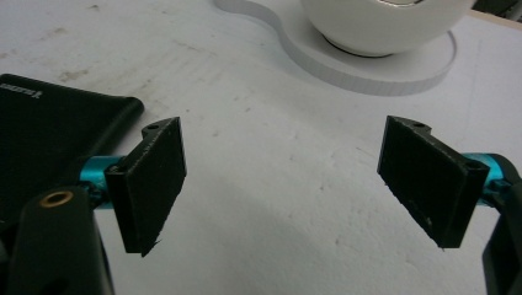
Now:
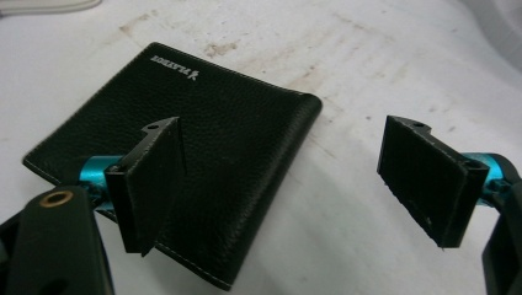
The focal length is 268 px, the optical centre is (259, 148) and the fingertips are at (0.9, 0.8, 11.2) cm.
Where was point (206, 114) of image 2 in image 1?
[44, 121]
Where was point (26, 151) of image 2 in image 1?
out of view
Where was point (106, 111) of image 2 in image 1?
out of view
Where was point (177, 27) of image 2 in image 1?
[35, 61]
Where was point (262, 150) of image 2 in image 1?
[86, 140]
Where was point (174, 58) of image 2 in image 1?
[21, 84]
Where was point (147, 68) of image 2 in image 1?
out of view
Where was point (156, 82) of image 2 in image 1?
[2, 103]
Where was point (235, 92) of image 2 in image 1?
[71, 103]
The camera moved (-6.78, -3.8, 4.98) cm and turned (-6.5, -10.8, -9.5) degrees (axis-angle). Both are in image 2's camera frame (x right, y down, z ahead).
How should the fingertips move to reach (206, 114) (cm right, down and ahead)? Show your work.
Match in image 1: (44, 121)
Lens distortion: small
With the camera's turn undone = (44, 121) rotated by (6.5, 10.8, 9.5) degrees = (122, 67)
Disparity in x = 122 - 206 = -84 px
Pixels from centre = 122 - 259 = -137 px
Depth = (focal length * move right - pixels from centre * move ahead) / disparity = (268 * (-6.78) - (-137) * 4.98) / (-84) = (-1817.04 - (-682.26)) / (-84) = -1134.78 / (-84) = 13.5 cm
Right of the camera = (x - centre x) * depth / focal length = (206 - 259) * 13.5 / 268 = -2.7 cm
Down from the camera = (y - centre y) * depth / focal length = (114 - 148) * 13.5 / 268 = -1.7 cm
From the fingertips = (right, down, depth) - fingertips = (-2.7, -1.7, 13.5) - (0.9, 0.8, 11.2) = (-3.6, -2.5, 2.3) cm
Between the fingers? no
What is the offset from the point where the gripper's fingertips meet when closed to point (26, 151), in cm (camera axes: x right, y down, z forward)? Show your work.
Match in image 1: out of view, so can't triangulate
Depth by eye: about 14.0 cm
Right of the camera = (x - centre x) * depth / focal length = (26 - 259) * 14.0 / 268 = -12.2 cm
Down from the camera = (y - centre y) * depth / focal length = (151 - 148) * 14.0 / 268 = 0.2 cm
From the fingertips = (right, down, depth) - fingertips = (-12.2, 0.2, 14.0) - (0.9, 0.8, 11.2) = (-13.1, -0.6, 2.8) cm
Between the fingers? no
